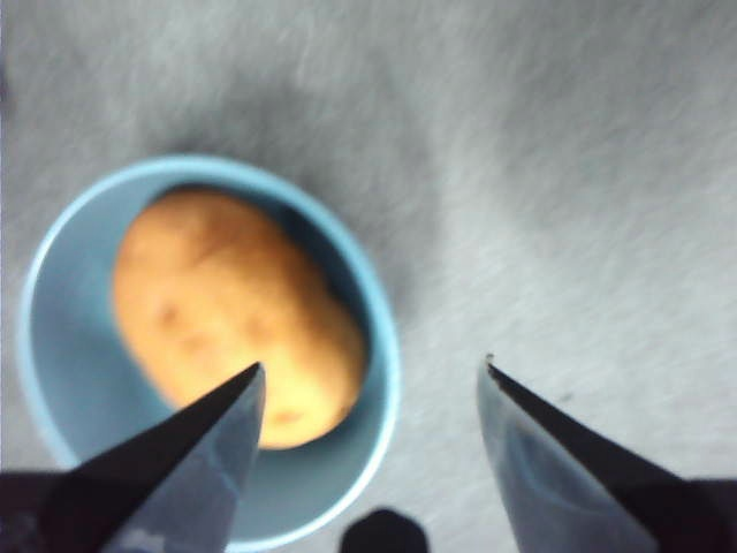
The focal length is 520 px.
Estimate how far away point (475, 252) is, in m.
0.193
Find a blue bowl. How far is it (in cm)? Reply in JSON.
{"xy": [90, 398], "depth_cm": 18.1}
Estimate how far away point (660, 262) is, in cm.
18.2
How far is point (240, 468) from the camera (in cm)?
8.1
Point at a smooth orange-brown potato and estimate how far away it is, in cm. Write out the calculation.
Location: (219, 294)
Opposite edges: (132, 222), (335, 426)
Span in pixels = √((335 - 132)² + (426 - 222)²) = 288 px
True span ≈ 9.0 cm
Depth = focal length · true span / span in pixels = 520 · 9.0 / 288 = 16.2 cm
